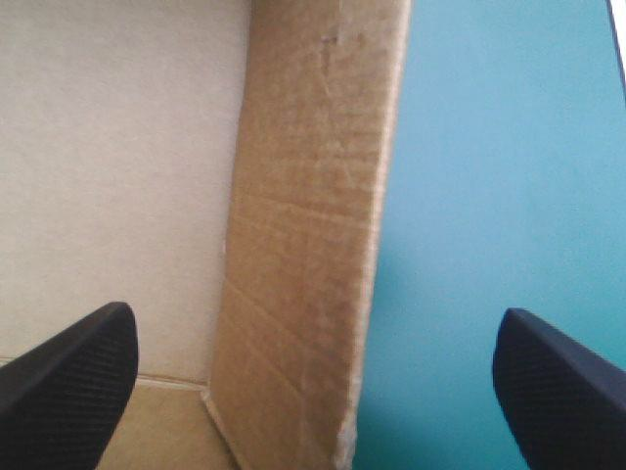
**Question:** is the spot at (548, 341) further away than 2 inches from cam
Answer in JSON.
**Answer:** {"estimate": true}

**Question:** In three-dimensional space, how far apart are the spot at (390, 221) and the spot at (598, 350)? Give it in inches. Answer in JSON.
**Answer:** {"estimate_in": 4.3}

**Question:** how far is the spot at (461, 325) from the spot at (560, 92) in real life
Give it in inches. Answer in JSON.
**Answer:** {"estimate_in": 4.4}

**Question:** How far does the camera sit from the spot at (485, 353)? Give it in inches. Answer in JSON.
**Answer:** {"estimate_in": 8.6}

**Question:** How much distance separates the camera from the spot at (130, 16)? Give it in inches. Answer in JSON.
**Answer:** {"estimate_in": 7.9}

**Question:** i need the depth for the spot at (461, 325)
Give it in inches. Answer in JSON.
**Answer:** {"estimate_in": 8.6}

